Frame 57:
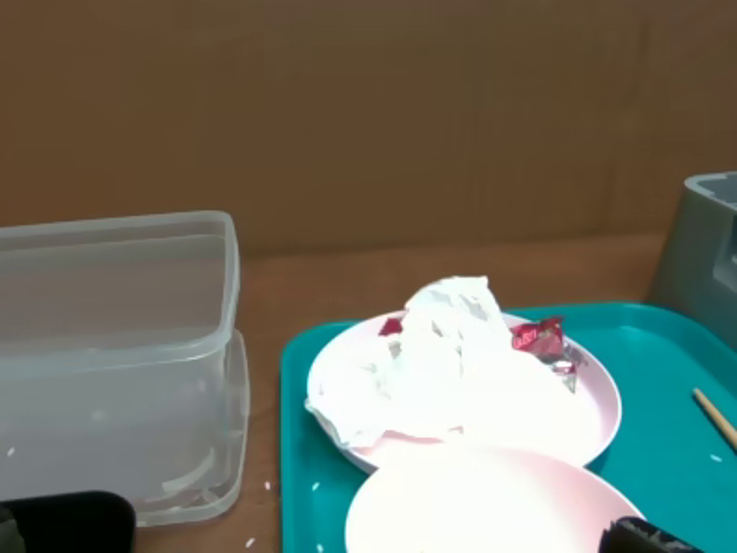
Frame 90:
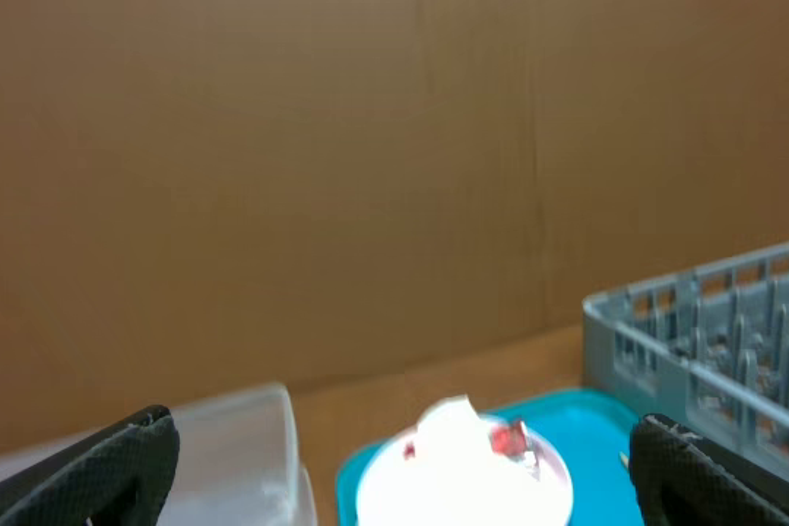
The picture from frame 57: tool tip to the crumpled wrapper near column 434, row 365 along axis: 0.248 meters
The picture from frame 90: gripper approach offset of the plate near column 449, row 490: 0.213 meters
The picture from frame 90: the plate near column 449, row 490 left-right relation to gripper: Right
